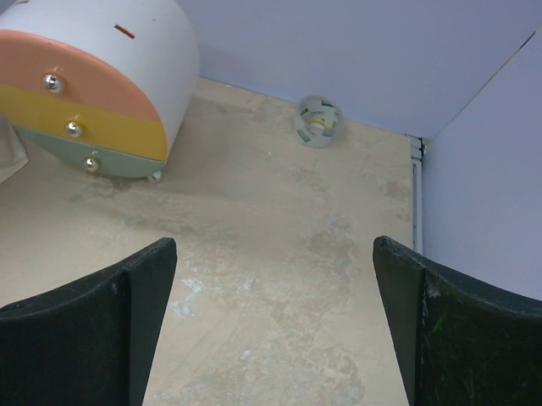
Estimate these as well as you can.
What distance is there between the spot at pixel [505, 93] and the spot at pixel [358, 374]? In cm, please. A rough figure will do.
50 centimeters

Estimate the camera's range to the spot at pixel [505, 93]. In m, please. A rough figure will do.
0.53 meters

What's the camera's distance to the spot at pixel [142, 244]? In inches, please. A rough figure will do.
20 inches

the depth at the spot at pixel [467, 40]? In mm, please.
538 millimeters

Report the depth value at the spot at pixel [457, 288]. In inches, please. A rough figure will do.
3 inches

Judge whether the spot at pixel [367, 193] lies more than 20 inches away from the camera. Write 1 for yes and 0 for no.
1

